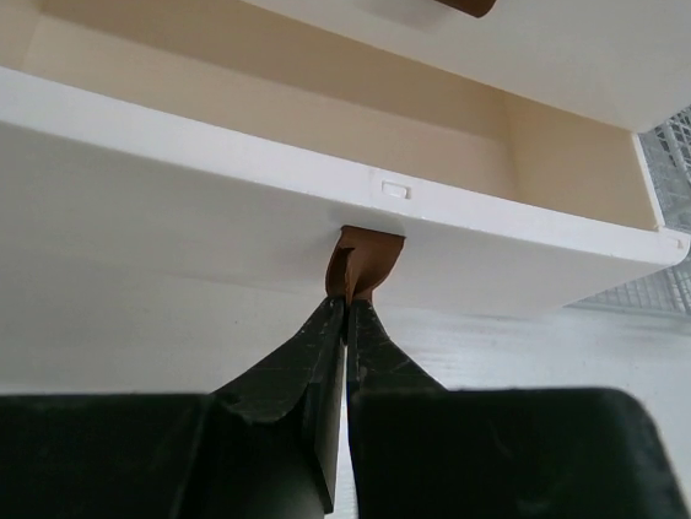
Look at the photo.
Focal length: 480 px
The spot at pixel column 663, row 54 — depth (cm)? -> 15.4cm
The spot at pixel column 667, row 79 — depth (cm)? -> 16.4cm
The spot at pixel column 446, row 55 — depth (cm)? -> 15.2cm
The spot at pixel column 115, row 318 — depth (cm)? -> 23.7cm
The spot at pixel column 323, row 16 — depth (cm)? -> 13.8cm
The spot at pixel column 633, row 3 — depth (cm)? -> 13.5cm
